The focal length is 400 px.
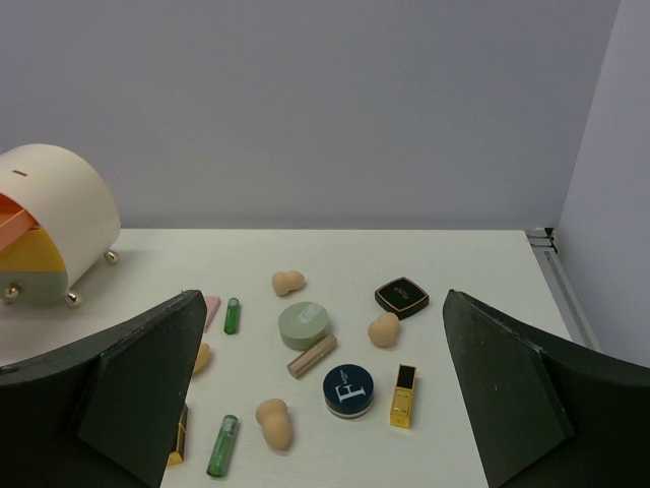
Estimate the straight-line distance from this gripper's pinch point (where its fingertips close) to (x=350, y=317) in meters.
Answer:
0.484

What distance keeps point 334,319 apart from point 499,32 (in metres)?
0.510

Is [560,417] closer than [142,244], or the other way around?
[560,417]

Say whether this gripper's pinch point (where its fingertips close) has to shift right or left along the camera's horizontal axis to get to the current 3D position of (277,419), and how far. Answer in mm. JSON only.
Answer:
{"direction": "left", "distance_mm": 50}

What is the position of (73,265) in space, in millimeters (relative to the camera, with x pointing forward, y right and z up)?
(666, -417, -39)

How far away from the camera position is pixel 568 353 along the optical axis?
0.084 m

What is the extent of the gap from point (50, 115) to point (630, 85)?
102.4cm

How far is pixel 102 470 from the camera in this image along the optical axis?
83mm

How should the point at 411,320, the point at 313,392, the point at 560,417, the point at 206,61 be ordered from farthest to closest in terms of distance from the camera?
the point at 206,61, the point at 411,320, the point at 313,392, the point at 560,417

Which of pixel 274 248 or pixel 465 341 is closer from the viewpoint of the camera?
pixel 465 341

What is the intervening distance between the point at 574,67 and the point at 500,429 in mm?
706

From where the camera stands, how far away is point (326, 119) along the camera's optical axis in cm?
73.3

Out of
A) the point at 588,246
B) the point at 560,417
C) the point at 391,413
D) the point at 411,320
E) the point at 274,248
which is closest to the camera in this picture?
the point at 560,417

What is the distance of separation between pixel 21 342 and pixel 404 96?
76.3 centimetres

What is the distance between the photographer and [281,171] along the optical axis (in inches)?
32.00

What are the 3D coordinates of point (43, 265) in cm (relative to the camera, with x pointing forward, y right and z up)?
(63.8, -44.9, -3.7)

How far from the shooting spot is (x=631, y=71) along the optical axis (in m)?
0.541

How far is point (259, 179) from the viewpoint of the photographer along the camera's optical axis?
2.727ft

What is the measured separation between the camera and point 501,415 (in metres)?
0.100

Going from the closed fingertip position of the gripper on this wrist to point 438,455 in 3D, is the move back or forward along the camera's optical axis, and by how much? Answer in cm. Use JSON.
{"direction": "forward", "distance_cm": 28.7}

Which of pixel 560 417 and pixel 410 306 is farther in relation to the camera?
pixel 410 306

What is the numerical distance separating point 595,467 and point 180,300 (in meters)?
0.113

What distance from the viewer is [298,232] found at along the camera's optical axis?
83.7 cm

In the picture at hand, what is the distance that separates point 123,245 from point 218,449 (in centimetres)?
57.2

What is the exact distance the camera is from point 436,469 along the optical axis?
1.396 ft

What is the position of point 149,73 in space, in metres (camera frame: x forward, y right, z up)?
(0.733, -0.317, 0.312)

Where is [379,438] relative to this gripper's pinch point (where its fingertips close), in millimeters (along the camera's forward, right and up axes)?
(310, 67, -205)
